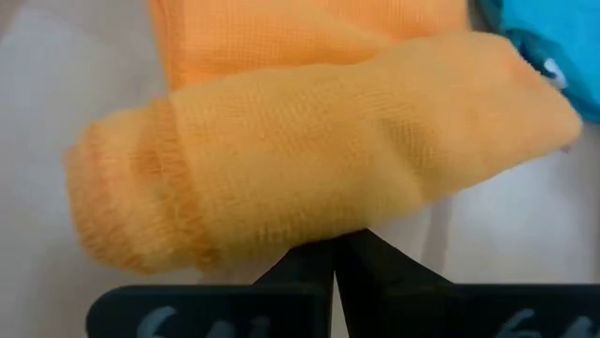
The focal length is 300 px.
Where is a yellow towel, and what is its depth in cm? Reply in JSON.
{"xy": [267, 161], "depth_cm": 8.7}
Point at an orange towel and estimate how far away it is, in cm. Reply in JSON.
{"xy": [223, 37], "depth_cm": 11.6}
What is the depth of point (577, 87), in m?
0.173
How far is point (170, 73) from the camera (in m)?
0.112
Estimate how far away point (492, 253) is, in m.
0.154
